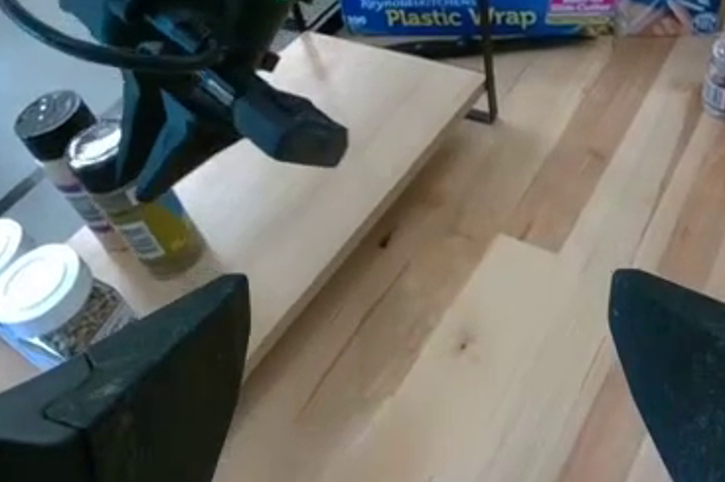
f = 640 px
**Which half of the photo would a careless crop have to discard to lose the white-lidded jar @ (58, 307), right or left?**
left

**Compared with the right side of the image, does the left side show more or less of the black lid @ (54, 117)?**
more

